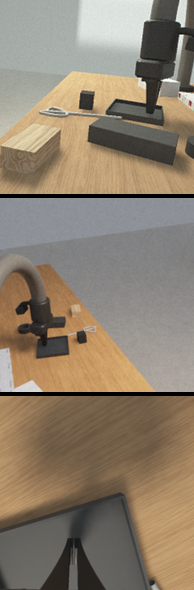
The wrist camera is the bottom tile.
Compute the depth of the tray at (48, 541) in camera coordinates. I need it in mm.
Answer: 144
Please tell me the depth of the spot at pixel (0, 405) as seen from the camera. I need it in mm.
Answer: 126
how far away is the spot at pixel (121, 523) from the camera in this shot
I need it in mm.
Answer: 150
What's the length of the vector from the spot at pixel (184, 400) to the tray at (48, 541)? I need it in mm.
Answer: 147
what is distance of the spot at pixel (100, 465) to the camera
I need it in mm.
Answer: 143
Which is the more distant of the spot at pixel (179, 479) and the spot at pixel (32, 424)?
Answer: spot at pixel (179, 479)
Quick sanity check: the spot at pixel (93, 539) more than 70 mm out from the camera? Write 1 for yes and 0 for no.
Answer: 1
